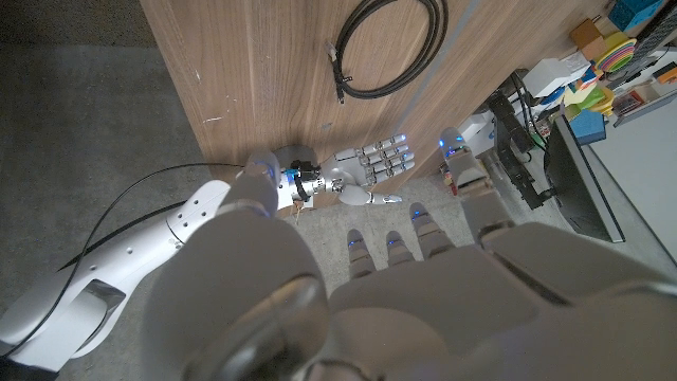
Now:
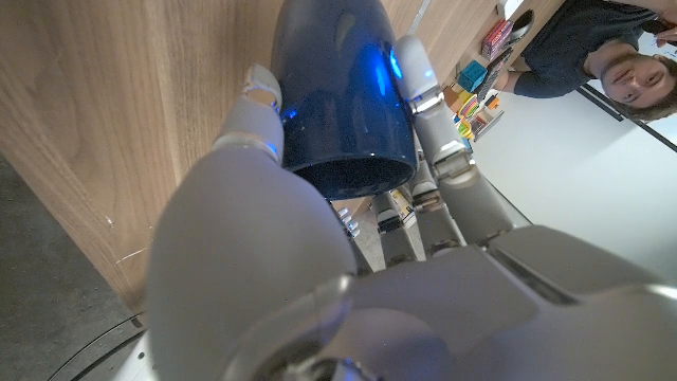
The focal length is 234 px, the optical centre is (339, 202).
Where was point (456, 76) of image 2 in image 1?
[607, 5]
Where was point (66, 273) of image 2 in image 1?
[182, 151]
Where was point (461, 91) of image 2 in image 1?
[612, 33]
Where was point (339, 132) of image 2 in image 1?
moved
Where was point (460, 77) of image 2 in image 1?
[615, 7]
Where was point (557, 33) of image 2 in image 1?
out of view
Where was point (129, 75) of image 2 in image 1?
out of view
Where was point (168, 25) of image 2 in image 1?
out of view
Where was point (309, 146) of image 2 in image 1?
moved
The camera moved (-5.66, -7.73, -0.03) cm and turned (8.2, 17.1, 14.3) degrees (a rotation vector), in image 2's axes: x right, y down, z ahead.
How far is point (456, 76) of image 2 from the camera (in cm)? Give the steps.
Match in image 1: (607, 5)
Lens distortion: small, but non-square pixels can throw off triangulation
Estimated depth ≈ 75.9 cm
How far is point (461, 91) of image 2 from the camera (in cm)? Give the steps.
Match in image 1: (612, 33)
Lens distortion: small, but non-square pixels can throw off triangulation
Estimated depth ≈ 83.2 cm
